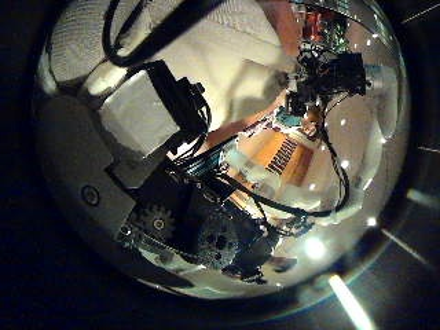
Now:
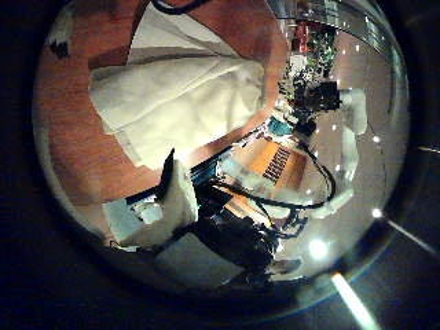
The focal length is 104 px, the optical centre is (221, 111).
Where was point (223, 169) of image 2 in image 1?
[227, 160]
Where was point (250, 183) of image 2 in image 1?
[255, 177]
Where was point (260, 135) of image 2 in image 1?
[268, 125]
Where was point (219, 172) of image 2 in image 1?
[222, 163]
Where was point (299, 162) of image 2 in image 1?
[304, 155]
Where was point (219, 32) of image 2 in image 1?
out of view
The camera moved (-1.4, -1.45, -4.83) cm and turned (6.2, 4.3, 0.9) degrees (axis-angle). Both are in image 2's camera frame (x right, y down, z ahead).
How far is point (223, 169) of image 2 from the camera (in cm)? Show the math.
Match in image 1: (227, 160)
Lens distortion: too large to triangulate
Depth by eye ≈ 55.7 cm
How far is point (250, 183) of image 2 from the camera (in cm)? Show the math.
Match in image 1: (255, 177)
Lens distortion: too large to triangulate
Depth by eye ≈ 44.5 cm
